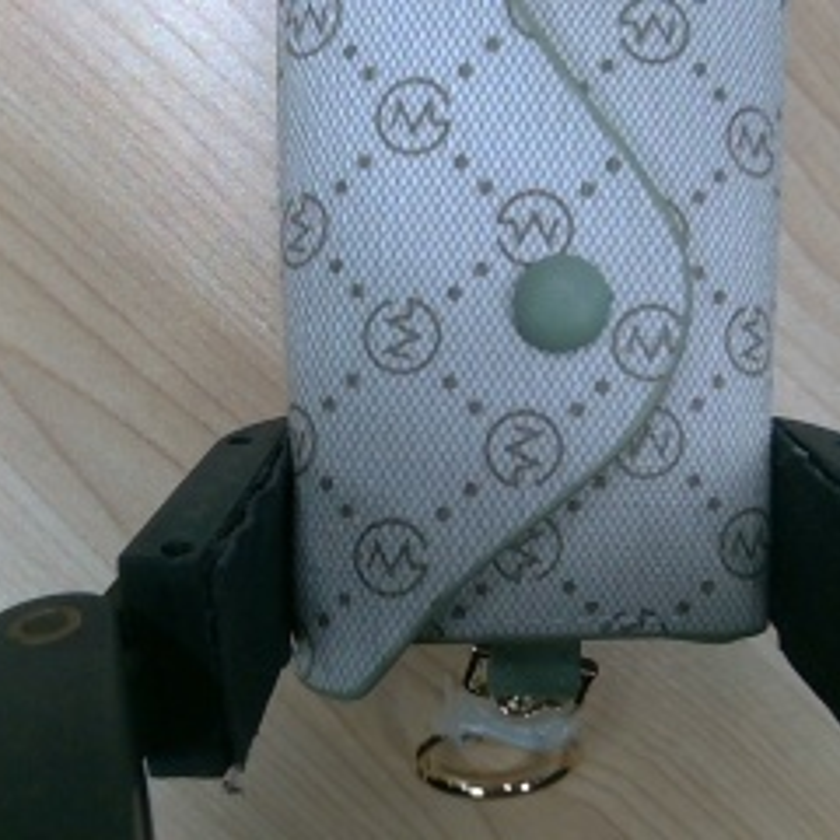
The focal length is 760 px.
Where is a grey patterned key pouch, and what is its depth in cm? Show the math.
Location: (526, 229)
Edges: (292, 348), (768, 348)
Apparent size = 768 − 292 = 476 px
Real size ≈ 5.2 cm
Distance from the camera = focal length × real size ÷ apparent size = 760 × 5.2 ÷ 476 = 8.3 cm
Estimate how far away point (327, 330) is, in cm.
8.0
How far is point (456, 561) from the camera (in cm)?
8.1
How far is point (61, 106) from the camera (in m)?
0.119
